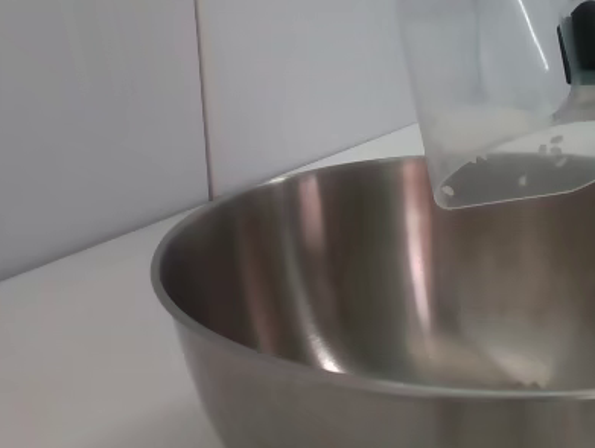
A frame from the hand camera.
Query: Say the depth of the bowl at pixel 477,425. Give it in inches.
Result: About 8.2 in
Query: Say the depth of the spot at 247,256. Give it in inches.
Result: About 14.4 in
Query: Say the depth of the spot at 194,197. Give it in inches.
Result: About 26.2 in
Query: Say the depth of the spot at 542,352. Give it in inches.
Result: About 15.5 in
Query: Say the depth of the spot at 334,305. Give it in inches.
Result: About 15.4 in
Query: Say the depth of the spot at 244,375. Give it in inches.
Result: About 9.3 in
